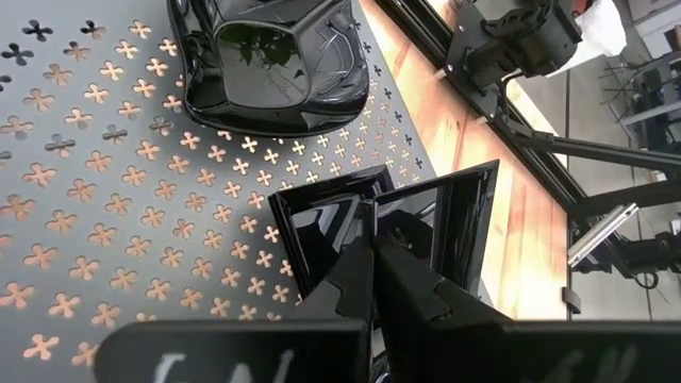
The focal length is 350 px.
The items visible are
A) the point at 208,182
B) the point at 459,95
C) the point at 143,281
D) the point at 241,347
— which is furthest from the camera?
the point at 459,95

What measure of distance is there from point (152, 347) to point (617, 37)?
3804mm

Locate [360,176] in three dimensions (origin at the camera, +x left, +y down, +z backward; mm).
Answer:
(-8, -9, -156)

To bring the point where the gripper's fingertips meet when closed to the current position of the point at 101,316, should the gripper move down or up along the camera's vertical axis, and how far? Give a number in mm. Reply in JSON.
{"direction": "down", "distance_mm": 19}

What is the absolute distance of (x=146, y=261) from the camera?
117 mm

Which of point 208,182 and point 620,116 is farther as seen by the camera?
point 620,116

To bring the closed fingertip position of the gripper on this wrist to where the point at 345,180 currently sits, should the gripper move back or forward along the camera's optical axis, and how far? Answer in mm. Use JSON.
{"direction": "forward", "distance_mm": 42}

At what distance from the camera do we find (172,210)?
0.13 meters

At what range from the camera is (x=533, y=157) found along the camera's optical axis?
2.009 ft

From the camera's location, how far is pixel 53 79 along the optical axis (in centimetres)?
11.4

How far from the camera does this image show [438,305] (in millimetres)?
64

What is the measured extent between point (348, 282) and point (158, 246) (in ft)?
0.27

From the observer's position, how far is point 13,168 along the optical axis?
102mm

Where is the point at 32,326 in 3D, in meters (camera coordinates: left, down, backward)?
(0.088, 0.037, -0.096)

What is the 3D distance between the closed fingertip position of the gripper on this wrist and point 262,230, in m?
0.06

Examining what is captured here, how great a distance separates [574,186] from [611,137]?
439.4cm

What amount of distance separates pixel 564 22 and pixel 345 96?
0.43 meters

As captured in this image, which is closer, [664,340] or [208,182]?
[664,340]

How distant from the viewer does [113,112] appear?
4.82 inches

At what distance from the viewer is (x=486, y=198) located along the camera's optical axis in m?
0.13

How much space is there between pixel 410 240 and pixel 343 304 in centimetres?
5.8

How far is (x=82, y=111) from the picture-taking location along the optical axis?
11.7 centimetres

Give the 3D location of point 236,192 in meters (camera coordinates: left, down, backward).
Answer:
(0.044, -0.001, -0.143)

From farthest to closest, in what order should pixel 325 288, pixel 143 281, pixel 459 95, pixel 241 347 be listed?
pixel 459 95, pixel 143 281, pixel 325 288, pixel 241 347

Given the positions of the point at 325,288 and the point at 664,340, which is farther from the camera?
the point at 325,288

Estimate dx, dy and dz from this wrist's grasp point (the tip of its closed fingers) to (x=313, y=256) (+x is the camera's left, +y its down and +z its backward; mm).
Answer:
(22, 6, -29)

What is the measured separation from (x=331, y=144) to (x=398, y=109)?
0.208ft
